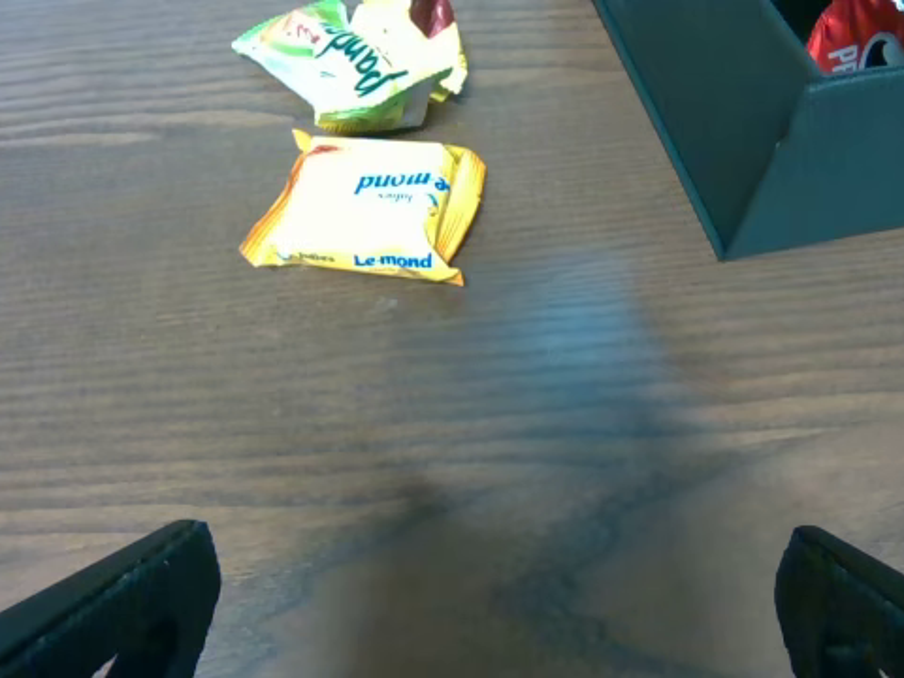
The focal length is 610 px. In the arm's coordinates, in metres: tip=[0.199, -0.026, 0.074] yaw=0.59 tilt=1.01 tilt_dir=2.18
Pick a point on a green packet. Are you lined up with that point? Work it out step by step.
Green packet: pixel (368, 78)
Going straight down, the gripper lands at: (498, 623)
Gap right in the picture ≈ -0.050 m
Gap up in the picture ≈ 0.189 m
Picture right, in the arm's axes = (cos(yaw), sin(yaw)) = (cos(0.59), sin(0.59)) = (0.831, 0.556)
Picture up, in the arm's axes = (-sin(yaw), cos(yaw)) = (-0.556, 0.831)
Move = gap right × picture right + gap up × picture up = -0.050 × (0.831, 0.556) + 0.189 × (-0.556, 0.831) = (-0.147, 0.129) m
Goal = tip + move = (0.199, -0.026) + (-0.147, 0.129) = (0.052, 0.103) m
Distance to move = √((-0.147)² + 0.129²) = 0.196 m
Lined up (within 0.02 m)? 0.196 ≥ 0.02, so no
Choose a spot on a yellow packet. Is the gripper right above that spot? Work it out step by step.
Yellow packet: pixel (371, 209)
Going straight down, the gripper lands at: (498, 623)
Gap right in the picture ≈ -0.045 m
Gap up in the picture ≈ 0.131 m
Picture right, in the arm's axes = (cos(yaw), sin(yaw)) = (cos(0.59), sin(0.59)) = (0.831, 0.556)
Picture up, in the arm's axes = (-sin(yaw), cos(yaw)) = (-0.556, 0.831)
Move = gap right × picture right + gap up × picture up = -0.045 × (0.831, 0.556) + 0.131 × (-0.556, 0.831) = (-0.110, 0.084) m
Goal = tip + move = (0.199, -0.026) + (-0.110, 0.084) = (0.089, 0.058) m
Distance to move = √((-0.110)² + 0.084²) = 0.138 m
Lined up (within 0.02 m)? 0.138 ≥ 0.02, so no
